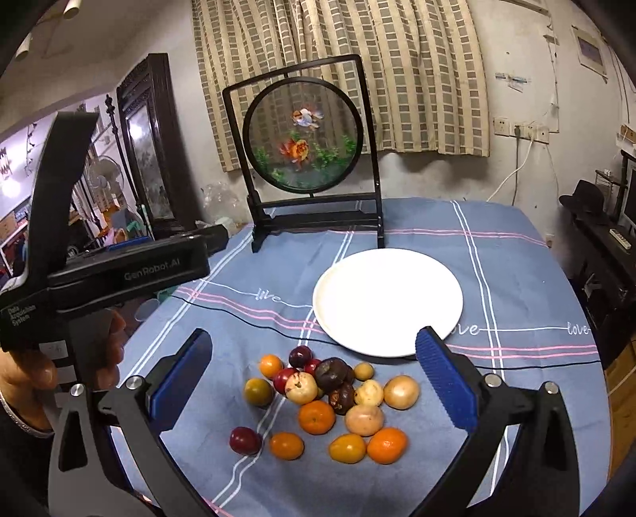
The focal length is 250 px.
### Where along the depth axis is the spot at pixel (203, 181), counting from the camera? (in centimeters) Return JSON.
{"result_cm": 155}

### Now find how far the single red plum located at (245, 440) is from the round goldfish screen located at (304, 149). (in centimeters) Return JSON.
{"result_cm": 58}

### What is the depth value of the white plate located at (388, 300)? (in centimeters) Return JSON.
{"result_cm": 41}

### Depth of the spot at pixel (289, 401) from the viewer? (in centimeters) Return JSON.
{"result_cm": 30}

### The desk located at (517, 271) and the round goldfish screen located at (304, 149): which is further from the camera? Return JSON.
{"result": "round goldfish screen"}

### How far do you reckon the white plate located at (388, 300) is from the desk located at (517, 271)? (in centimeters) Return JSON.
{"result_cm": 29}

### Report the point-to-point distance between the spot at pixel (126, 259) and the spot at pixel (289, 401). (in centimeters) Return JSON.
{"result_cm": 29}

